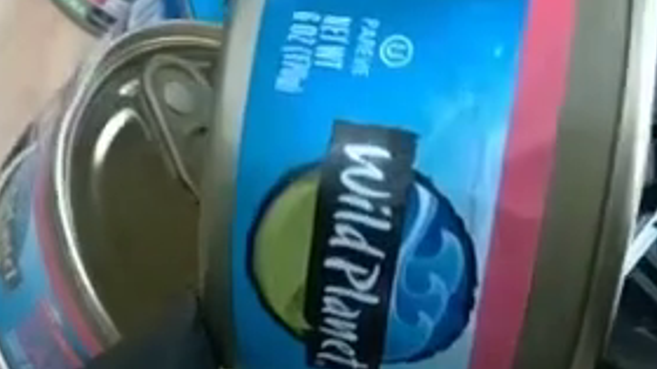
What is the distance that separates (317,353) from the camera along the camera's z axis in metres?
0.090

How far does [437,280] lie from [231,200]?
0.080ft

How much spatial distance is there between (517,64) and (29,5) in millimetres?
314

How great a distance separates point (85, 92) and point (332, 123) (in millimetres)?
73

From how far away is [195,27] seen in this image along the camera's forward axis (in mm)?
155

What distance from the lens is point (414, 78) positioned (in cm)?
8.0

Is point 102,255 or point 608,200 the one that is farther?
point 102,255

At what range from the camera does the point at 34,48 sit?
1.094 ft

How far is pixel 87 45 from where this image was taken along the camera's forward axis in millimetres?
354

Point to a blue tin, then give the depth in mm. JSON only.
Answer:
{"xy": [423, 153], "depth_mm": 79}

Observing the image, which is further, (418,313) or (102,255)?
(102,255)

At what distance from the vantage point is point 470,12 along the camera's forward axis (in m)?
0.080

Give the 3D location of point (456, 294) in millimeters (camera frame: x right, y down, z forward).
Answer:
(14, 12, 81)

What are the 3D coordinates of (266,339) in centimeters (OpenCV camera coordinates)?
(-0.8, 1.9, 9.1)

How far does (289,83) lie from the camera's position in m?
0.082

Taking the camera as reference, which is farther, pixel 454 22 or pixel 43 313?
pixel 43 313

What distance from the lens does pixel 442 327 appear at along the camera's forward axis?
0.083 meters
